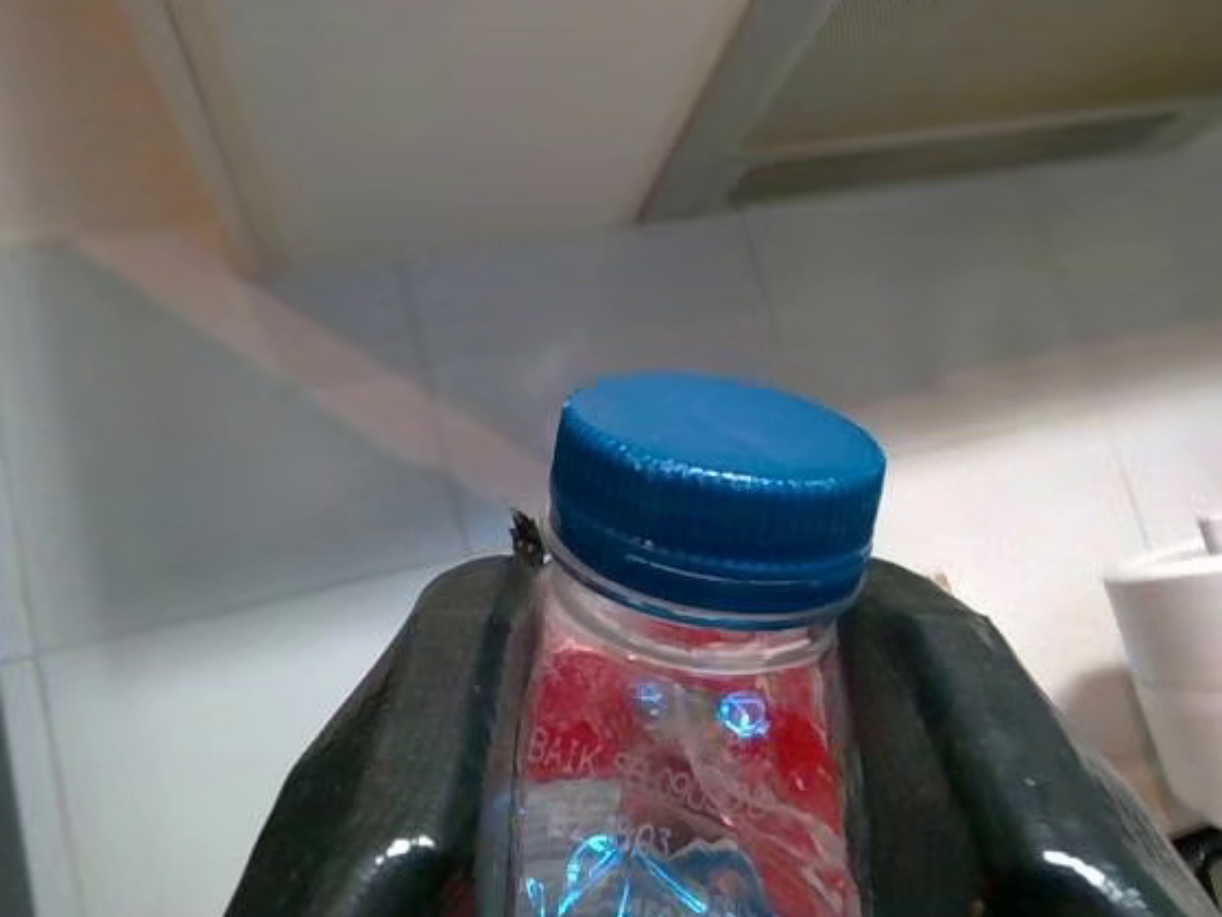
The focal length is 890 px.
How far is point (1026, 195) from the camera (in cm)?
81.7
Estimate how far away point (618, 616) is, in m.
0.077
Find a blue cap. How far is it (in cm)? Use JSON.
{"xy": [721, 494], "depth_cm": 6.8}
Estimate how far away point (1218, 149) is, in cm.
86.4
